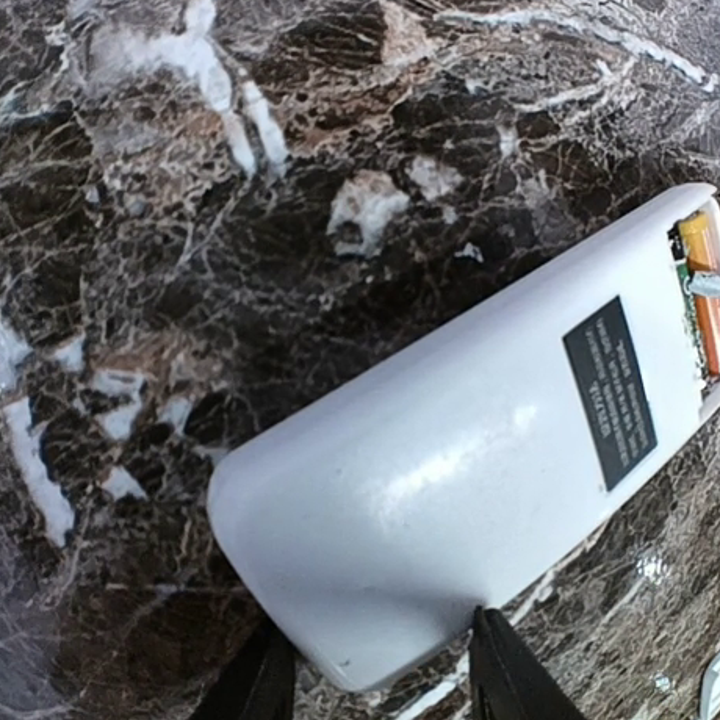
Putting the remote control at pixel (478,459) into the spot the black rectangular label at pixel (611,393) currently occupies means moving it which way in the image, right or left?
right

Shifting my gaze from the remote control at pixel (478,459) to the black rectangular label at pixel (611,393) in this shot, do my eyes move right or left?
right

